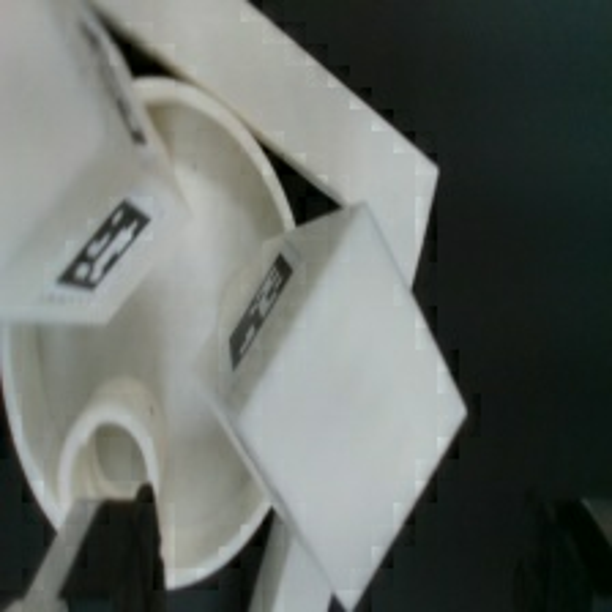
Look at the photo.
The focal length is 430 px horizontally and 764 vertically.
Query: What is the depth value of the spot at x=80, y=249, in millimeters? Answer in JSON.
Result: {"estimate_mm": 102}
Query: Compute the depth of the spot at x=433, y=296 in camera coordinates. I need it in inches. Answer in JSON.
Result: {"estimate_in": 8}
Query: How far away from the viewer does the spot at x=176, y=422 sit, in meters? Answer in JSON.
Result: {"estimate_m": 0.17}
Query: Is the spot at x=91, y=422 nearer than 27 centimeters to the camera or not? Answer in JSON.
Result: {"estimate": true}
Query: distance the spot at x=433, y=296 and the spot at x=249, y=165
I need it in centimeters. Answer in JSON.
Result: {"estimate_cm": 9}
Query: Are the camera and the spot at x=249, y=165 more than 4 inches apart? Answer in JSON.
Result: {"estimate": true}
